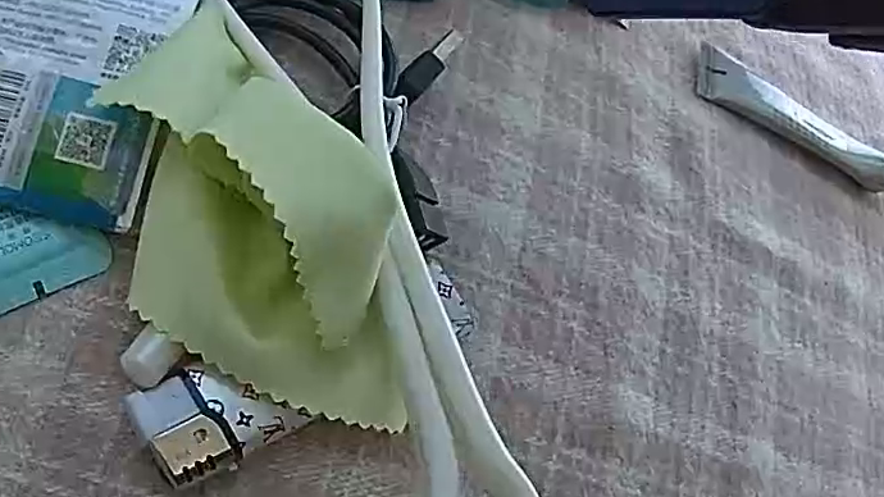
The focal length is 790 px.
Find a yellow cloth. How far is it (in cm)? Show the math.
Pixel: (279, 279)
Opposite edges: (175, 339), (359, 141)
Span in pixels = √((359 − 175)² + (339 − 141)²) = 270 px
Actual span ≈ 5.5 cm
Distance from the camera = focal length × actual span / span in pixels = 790 × 5.5 / 270 = 16.1 cm
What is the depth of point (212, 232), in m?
0.160
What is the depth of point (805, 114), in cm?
26.0
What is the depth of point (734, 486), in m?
0.201
